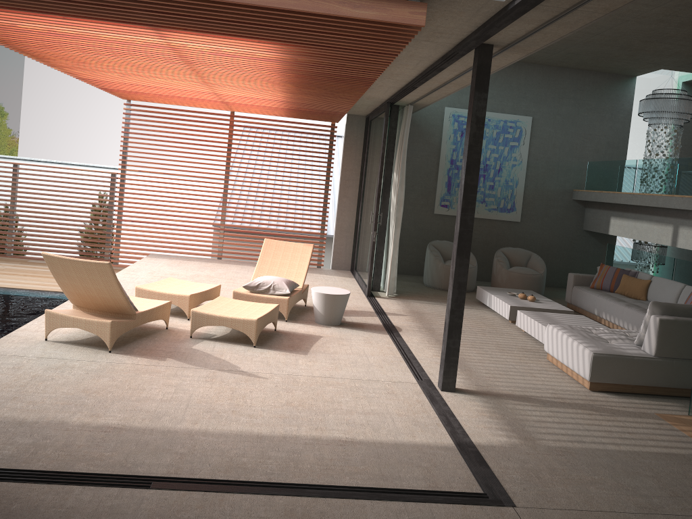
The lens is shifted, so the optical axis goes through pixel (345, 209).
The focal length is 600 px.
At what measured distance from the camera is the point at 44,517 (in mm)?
2796

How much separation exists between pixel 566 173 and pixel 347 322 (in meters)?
6.53

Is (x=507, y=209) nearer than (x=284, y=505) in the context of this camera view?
No

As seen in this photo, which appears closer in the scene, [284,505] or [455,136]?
[284,505]

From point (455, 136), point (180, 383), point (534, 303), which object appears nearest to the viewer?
point (180, 383)

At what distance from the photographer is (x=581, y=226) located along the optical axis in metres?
11.8

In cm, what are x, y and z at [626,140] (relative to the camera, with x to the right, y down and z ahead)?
(555, -135, 1179)

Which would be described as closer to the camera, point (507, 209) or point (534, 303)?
point (534, 303)

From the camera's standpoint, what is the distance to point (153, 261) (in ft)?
33.6

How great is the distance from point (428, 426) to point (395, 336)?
243 cm

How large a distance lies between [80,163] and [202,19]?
55.0 ft

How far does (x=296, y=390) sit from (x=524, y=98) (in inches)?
338

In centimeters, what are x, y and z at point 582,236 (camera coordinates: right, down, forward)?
(468, 54, 1183)

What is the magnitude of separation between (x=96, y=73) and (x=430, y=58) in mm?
4547

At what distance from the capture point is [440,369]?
5180 millimetres

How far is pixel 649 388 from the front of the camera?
5.54 metres

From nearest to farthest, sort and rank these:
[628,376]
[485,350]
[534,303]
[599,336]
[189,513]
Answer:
[189,513] < [628,376] < [599,336] < [485,350] < [534,303]

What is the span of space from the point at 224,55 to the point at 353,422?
3.49 metres

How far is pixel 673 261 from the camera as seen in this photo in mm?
9774

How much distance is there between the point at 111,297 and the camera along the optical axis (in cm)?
542

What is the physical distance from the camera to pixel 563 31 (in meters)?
4.37

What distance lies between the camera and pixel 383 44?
4.54m

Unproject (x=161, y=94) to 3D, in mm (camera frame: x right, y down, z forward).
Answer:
(-2936, -1817, 9485)
